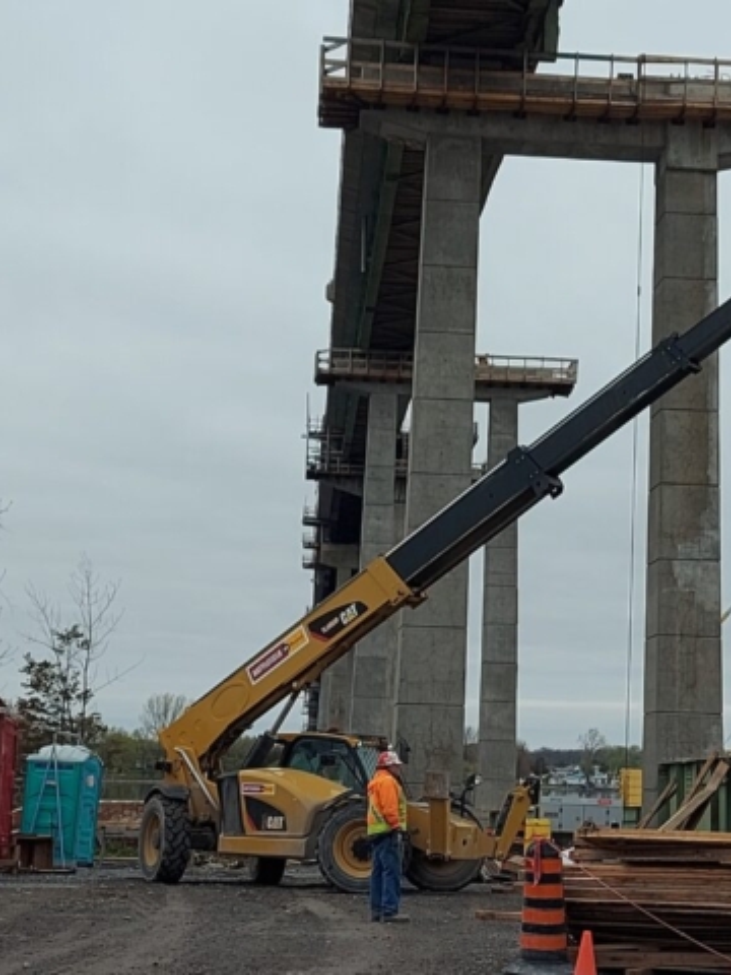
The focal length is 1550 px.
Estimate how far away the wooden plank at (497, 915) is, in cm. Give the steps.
Opposite edges: (475, 915), (520, 917)
Real span ~ 33.7 cm
Span in pixels = sqrt((520 - 475)**2 + (917 - 915)**2) = 45 px
Depth = focal length * real span / span in pixels = 1550 * 33.7 / 45 = 1160.8 cm
